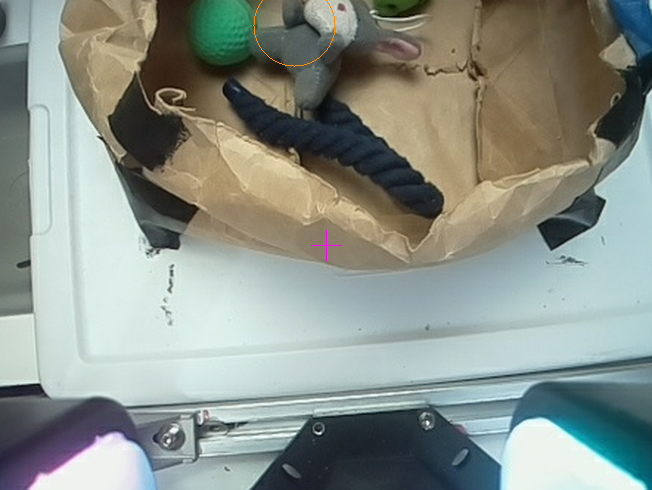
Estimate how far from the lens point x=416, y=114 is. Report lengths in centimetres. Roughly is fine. 29
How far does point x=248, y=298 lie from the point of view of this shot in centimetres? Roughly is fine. 29
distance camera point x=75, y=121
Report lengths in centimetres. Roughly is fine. 31
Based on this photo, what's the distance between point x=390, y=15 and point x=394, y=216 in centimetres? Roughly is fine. 13
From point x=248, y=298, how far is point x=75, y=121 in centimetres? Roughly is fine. 16
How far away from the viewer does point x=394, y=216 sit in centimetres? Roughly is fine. 26
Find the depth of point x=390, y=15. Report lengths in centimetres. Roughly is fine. 30
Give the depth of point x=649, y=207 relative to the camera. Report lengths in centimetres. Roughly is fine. 30
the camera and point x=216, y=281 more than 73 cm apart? No
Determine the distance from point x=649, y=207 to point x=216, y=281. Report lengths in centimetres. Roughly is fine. 27
